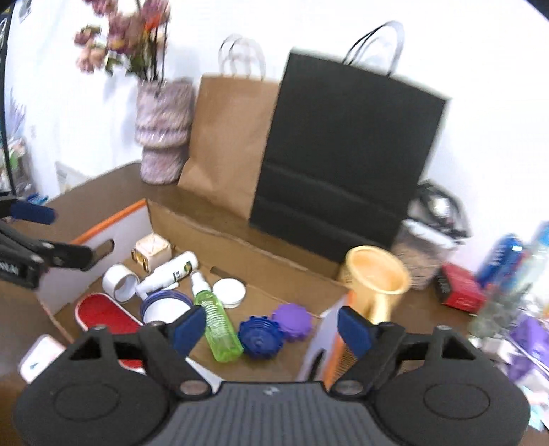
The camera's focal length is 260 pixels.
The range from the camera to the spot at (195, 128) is 54.2 centimetres.
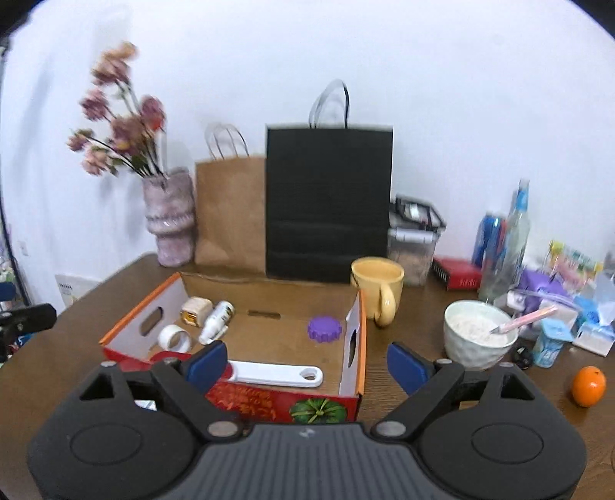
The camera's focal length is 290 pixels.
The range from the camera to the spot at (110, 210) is 78.7 centimetres.
